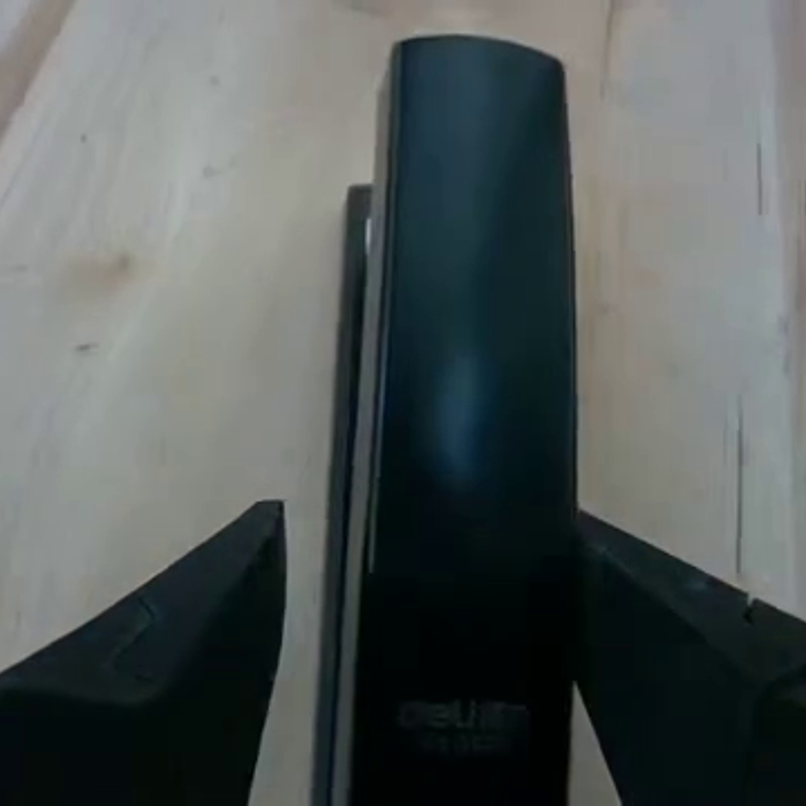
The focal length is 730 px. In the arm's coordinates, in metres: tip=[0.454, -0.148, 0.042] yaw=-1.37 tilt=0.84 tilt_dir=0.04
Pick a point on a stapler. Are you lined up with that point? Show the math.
Stapler: at (471, 404)
Going straight down, the gripper lands at: (420, 537)
Gap right in the image ~ 0.002 m
Gap up in the image ~ 0.012 m
Image right, in the arm's axes = (cos(yaw), sin(yaw)) = (cos(-1.37), sin(-1.37)) = (0.199, -0.980)
Image up, in the arm's axes = (-sin(yaw), cos(yaw)) = (0.980, 0.199)
Move = gap right * image right + gap up * image up = 0.002 * (0.199, -0.980) + 0.012 * (0.980, 0.199) = (0.012, 0.000) m
Target = tip + move = (0.454, -0.148) + (0.012, 0.000) = (0.466, -0.148) m
Length of the move = sqrt(0.012**2 + 0.000**2) = 0.012 m
Lined up (within 0.02 m)? 0.012 < 0.02, so yes
